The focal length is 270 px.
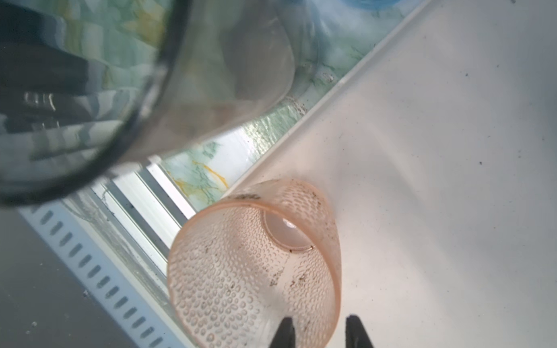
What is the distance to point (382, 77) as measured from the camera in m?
0.15

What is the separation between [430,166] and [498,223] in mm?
53

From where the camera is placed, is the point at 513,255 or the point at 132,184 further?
the point at 132,184

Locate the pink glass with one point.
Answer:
(245,276)

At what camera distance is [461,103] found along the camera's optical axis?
14.4 cm

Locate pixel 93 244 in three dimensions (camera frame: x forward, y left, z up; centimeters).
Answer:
(23.5, 14.5, -5.2)

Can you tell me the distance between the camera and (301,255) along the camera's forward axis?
0.591ft

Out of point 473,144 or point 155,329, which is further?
point 155,329

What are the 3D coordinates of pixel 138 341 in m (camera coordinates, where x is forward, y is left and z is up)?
(0.245, 0.117, -0.133)

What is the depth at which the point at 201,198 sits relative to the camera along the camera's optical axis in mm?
203

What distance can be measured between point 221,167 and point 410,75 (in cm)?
13.2

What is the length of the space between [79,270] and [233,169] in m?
0.16

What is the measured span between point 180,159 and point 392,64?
0.496 ft

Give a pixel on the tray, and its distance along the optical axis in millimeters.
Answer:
(496, 152), 144 millimeters

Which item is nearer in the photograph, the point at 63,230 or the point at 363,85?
the point at 363,85

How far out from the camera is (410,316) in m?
0.18

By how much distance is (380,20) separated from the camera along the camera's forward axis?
0.15 meters

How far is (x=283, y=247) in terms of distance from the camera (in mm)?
189

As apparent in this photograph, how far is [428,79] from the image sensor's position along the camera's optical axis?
0.479 feet
